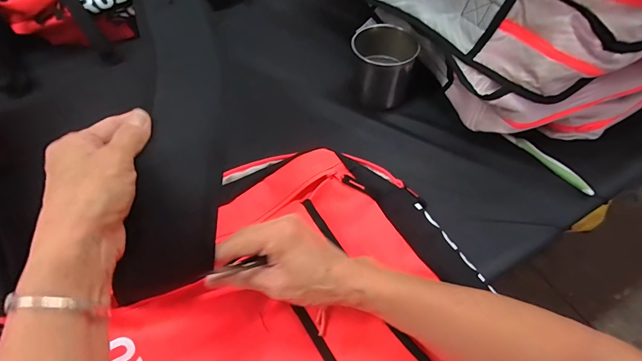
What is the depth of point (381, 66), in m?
0.516
